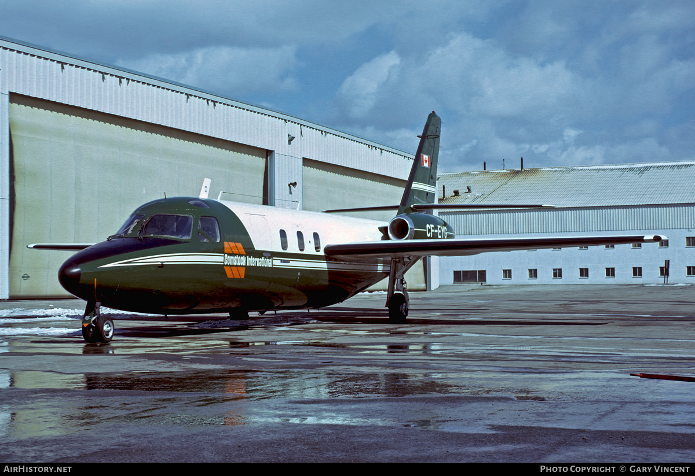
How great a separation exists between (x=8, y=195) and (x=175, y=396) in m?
21.3

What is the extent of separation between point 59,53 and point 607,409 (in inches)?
1033

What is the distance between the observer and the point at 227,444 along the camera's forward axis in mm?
5066

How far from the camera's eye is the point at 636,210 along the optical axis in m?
60.9

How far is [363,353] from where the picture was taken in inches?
440

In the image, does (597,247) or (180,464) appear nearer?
(180,464)

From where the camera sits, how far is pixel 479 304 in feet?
97.9

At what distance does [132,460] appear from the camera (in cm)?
465

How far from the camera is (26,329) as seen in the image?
16.2 m

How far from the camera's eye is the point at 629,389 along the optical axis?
7285mm

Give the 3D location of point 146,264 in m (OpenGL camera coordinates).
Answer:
(-3.71, -0.48, -13.38)

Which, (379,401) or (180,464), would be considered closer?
(180,464)

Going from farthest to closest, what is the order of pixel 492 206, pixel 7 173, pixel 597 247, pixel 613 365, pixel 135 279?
1. pixel 597 247
2. pixel 7 173
3. pixel 492 206
4. pixel 135 279
5. pixel 613 365

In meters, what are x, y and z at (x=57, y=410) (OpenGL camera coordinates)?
(-2.55, -1.52, -6.36)

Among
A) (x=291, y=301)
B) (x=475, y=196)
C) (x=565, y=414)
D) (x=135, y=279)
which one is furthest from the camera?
(x=475, y=196)

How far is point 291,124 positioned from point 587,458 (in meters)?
35.3

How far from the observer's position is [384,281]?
1876 inches

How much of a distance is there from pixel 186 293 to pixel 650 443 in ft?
35.1

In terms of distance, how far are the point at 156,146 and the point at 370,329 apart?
18.1 metres

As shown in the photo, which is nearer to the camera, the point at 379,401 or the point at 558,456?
the point at 558,456

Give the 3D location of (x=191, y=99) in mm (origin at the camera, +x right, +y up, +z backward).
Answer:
(-7105, 6301, -32938)

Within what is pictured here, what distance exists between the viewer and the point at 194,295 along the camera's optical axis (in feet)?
47.5

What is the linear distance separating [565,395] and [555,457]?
2421 mm
